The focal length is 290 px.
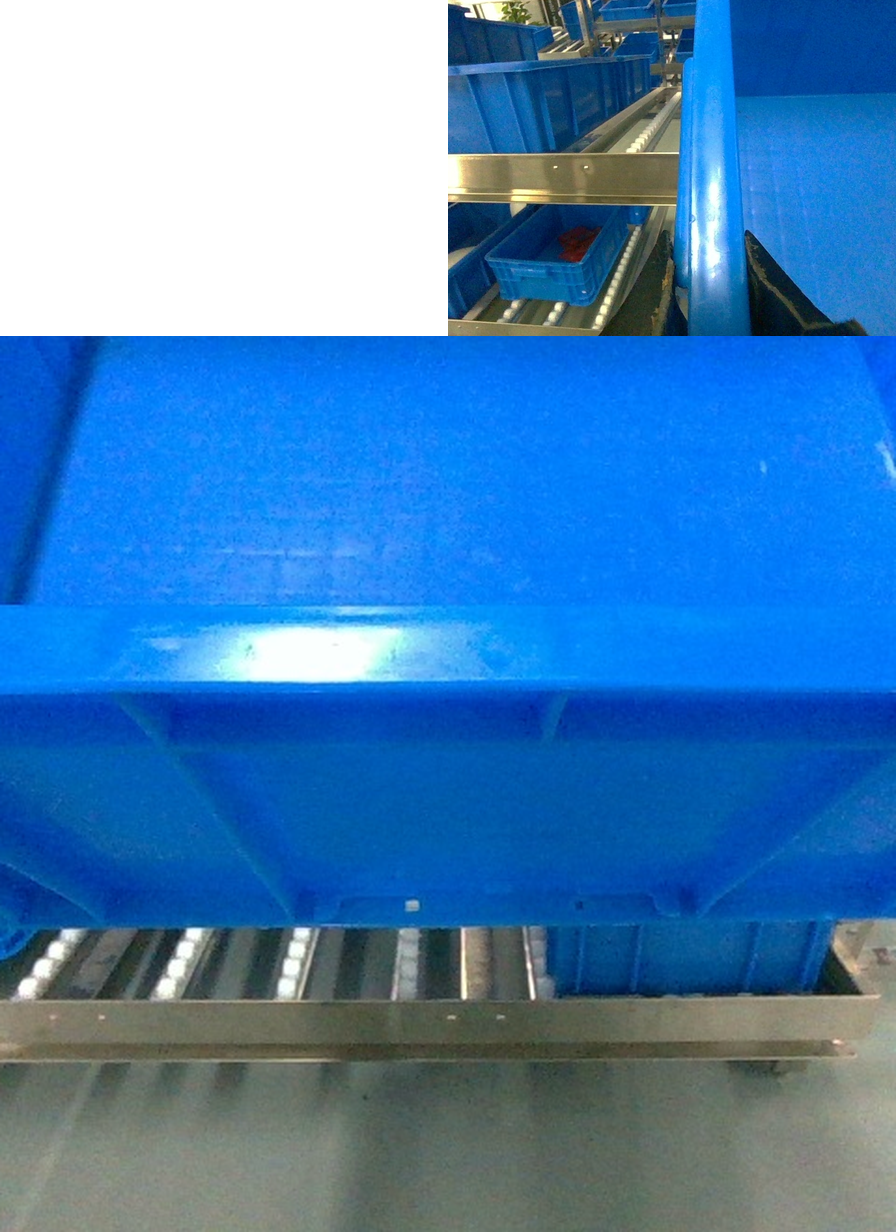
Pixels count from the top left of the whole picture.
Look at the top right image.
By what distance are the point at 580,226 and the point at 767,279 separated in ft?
4.123

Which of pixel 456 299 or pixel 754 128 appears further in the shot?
pixel 456 299

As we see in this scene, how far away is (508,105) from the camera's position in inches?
20.04

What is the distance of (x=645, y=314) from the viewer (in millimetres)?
64

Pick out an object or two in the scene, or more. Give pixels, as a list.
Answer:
- small blue bin [559, 259]

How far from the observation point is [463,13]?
0.914m

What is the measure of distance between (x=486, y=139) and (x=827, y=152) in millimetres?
550

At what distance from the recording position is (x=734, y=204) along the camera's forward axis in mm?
85

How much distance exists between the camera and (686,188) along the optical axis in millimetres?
91

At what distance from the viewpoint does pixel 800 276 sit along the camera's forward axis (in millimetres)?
214

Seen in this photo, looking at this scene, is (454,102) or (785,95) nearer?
(785,95)

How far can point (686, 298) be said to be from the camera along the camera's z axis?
73 millimetres

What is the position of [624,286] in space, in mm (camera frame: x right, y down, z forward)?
(-164, 412, 1009)

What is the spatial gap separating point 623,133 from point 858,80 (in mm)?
627

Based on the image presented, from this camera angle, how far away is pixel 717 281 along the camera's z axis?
0.073 m

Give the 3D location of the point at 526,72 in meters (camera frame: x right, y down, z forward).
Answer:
(-0.237, -0.156, 0.485)

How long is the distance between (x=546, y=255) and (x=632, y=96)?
0.683 meters

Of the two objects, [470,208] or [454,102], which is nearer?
[454,102]
